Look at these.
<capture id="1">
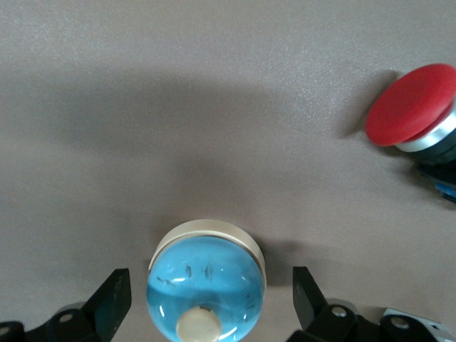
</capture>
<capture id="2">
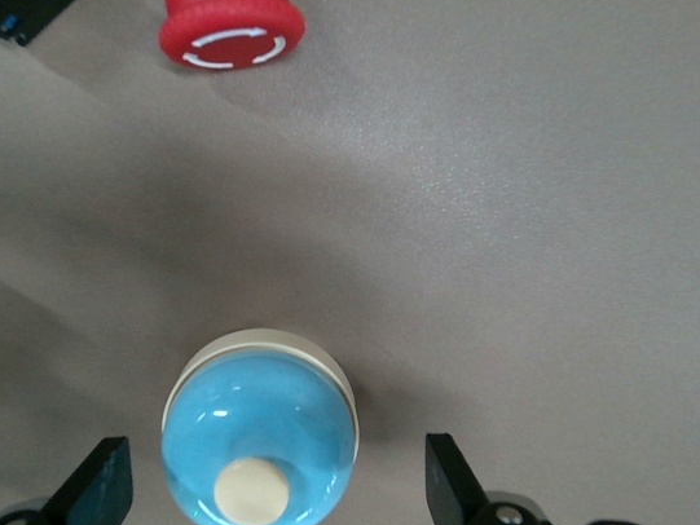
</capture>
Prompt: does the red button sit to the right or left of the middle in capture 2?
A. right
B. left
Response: B. left

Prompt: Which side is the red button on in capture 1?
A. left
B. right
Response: B. right

